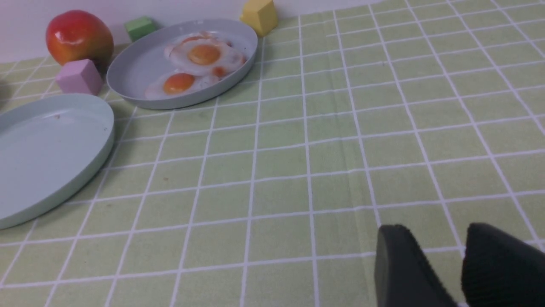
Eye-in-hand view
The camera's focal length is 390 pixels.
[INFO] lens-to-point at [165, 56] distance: 505 mm
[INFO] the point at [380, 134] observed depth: 340 mm
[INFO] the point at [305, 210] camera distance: 294 mm
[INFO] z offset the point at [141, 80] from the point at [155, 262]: 188 mm
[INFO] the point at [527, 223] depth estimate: 256 mm
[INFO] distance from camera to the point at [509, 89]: 352 mm
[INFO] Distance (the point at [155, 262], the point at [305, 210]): 117 mm
